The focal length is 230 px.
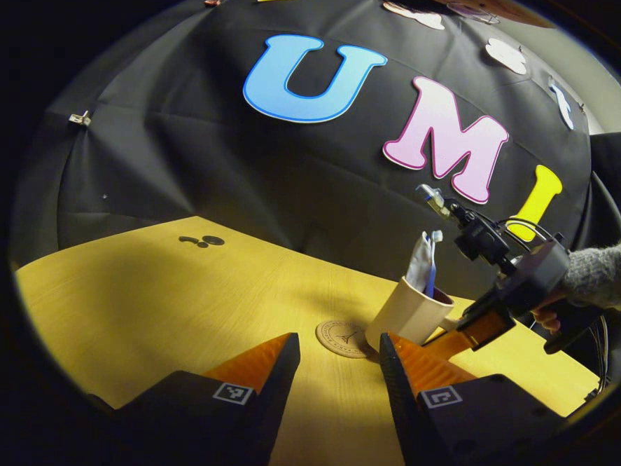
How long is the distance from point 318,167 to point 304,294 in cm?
32.6

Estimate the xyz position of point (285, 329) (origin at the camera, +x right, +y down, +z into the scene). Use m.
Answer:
(-0.034, 0.135, 0.254)

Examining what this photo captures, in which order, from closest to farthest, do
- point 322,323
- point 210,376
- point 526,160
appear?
point 210,376 < point 322,323 < point 526,160

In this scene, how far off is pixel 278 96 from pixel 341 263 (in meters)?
0.53

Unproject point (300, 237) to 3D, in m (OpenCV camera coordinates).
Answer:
(-0.027, 0.013, 0.606)

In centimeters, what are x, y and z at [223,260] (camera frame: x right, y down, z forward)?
(-16.4, 5.7, 39.7)

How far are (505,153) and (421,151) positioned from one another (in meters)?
0.31

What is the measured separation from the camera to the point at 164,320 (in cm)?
18.4

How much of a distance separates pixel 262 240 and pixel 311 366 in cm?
45.3

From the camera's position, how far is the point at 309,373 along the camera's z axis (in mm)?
182

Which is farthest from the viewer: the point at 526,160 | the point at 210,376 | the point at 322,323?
the point at 526,160

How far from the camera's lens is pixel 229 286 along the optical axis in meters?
0.31

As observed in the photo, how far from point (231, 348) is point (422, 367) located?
0.18 metres

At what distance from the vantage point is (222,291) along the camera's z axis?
291 mm

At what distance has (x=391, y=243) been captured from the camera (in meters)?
0.58

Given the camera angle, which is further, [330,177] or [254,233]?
[254,233]

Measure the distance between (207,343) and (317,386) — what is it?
11.6 centimetres

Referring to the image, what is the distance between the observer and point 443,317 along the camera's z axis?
0.638 feet

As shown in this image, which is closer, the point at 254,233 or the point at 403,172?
the point at 403,172

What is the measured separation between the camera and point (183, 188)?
0.55 metres

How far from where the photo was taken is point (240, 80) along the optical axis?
1.392 ft

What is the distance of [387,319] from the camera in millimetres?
222

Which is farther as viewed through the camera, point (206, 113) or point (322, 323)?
point (206, 113)
